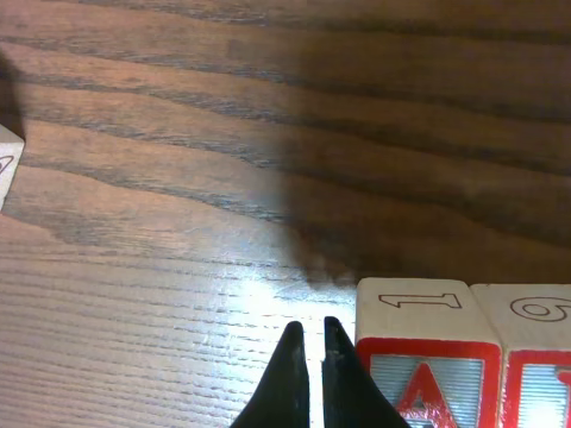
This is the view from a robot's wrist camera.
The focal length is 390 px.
The picture puts pixel (315, 131) at a depth of 0.101m.
The segment joining pixel (547, 232) and pixel (568, 335) has a length of 0.029m.
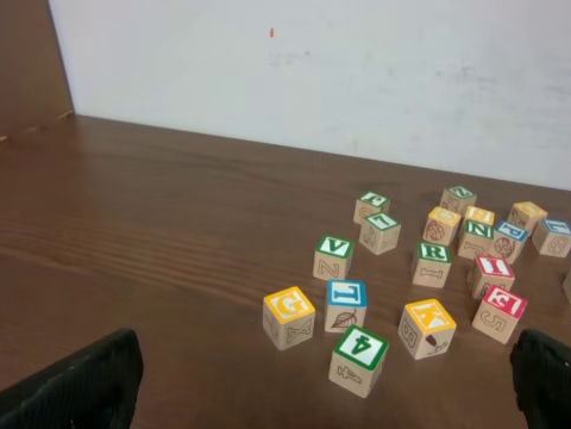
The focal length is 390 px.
The picture puts pixel (370, 288) at a depth of 0.352m.
The segment joining pixel (181, 53) and pixel (249, 112) has a length of 0.134m.
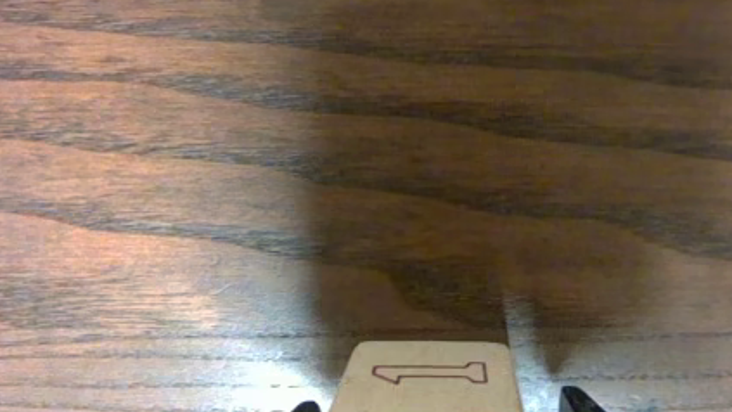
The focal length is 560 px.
The picture puts pixel (495, 217) at a depth of 0.098m.
The segment joining pixel (357, 101) and pixel (720, 262) has a length of 0.070m.
